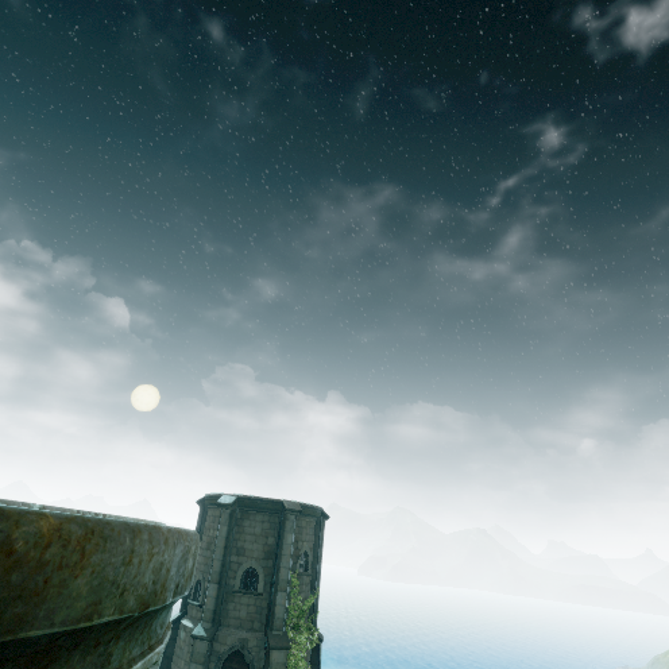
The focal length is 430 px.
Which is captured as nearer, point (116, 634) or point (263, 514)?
point (116, 634)

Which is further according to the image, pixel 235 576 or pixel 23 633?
pixel 235 576

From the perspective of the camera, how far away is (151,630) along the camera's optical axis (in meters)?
1.89

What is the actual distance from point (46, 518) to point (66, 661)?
492 mm

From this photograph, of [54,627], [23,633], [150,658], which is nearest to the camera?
[23,633]

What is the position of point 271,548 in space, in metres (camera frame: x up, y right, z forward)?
(-10.46, -3.29, 22.02)

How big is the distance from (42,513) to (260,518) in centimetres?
2320

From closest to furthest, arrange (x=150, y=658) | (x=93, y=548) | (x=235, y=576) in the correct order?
(x=93, y=548), (x=150, y=658), (x=235, y=576)

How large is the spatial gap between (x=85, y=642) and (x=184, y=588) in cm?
72

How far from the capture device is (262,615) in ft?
68.2

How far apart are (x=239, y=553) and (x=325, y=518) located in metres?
5.30

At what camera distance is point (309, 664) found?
2212 centimetres

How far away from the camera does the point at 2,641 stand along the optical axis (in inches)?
39.4

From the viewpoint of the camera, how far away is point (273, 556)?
21.9 meters

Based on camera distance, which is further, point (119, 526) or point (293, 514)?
point (293, 514)

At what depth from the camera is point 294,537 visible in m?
22.8

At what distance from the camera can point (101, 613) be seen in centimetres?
131

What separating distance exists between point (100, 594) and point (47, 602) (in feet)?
0.66

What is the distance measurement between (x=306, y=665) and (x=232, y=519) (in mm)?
7270

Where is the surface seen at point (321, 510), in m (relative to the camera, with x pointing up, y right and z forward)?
(-9.69, -0.92, 24.91)

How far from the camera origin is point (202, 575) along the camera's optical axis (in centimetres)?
2204

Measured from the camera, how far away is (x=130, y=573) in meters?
1.45

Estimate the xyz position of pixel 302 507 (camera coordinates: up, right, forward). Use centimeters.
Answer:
(-896, -186, 2334)
